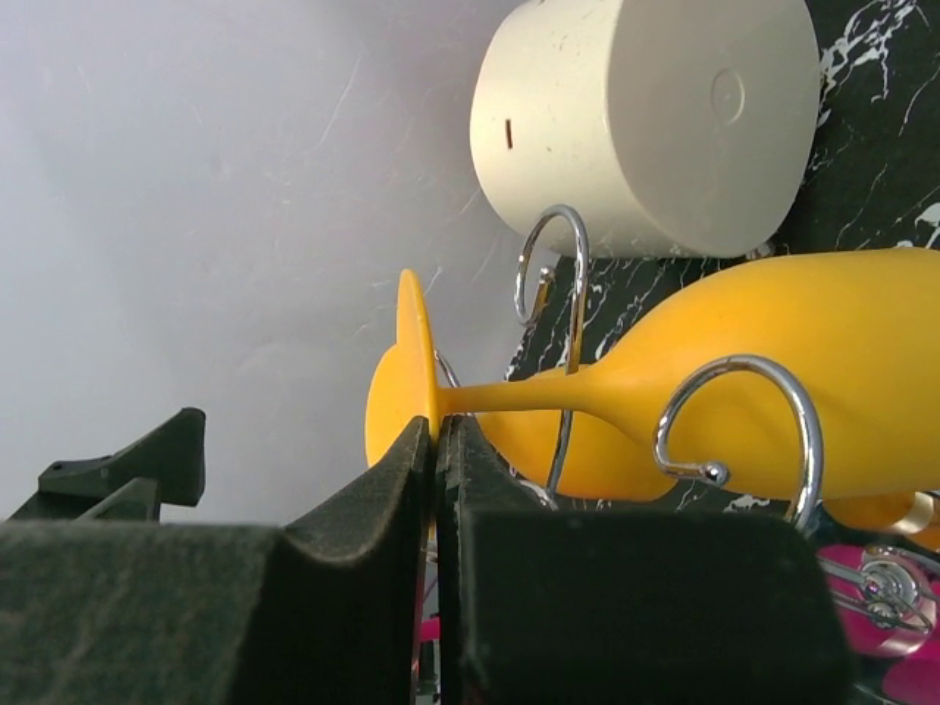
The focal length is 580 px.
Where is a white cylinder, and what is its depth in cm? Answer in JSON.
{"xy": [657, 116], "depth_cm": 38.4}
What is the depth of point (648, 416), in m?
0.164
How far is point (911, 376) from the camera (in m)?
0.143
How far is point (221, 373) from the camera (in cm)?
69.2
